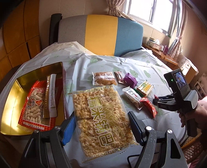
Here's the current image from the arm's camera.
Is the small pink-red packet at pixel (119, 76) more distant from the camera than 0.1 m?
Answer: Yes.
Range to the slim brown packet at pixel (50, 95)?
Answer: The depth is 0.202 m.
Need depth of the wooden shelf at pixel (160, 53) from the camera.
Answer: 0.868 m or so.
